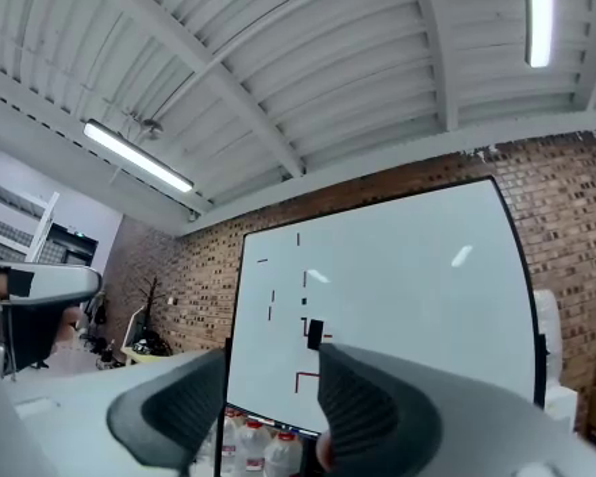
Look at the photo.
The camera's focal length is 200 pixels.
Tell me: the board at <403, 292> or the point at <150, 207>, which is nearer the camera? board at <403, 292>
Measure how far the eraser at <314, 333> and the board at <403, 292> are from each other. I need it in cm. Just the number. 35.2
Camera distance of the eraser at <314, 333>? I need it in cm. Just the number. 73.6
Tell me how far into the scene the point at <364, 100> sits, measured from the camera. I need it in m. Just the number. 1.564
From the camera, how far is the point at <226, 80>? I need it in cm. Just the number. 124.8
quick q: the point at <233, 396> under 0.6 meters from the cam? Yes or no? no
